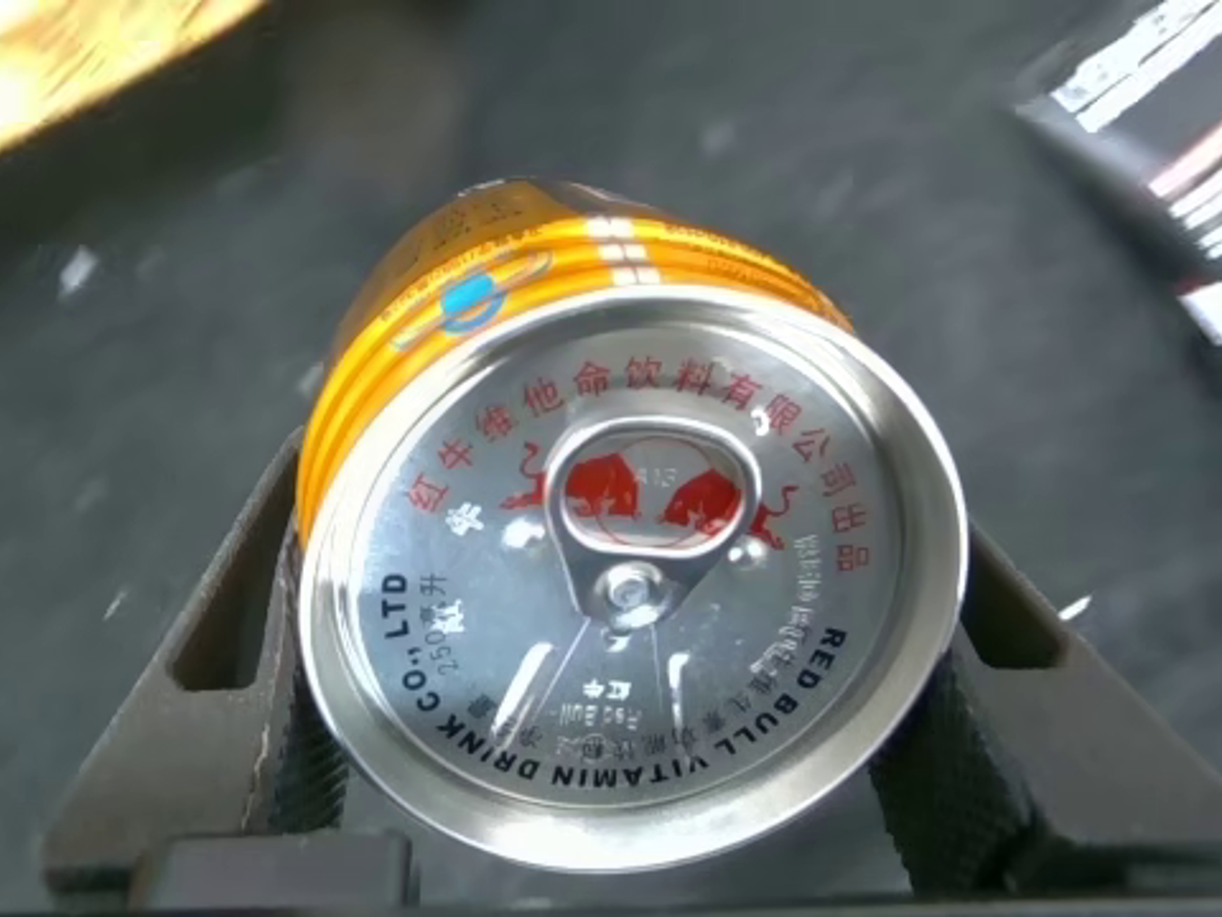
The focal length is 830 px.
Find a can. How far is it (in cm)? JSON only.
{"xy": [632, 520], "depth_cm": 7.9}
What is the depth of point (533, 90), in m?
0.194
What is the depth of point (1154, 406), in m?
0.261
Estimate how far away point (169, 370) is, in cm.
19.3
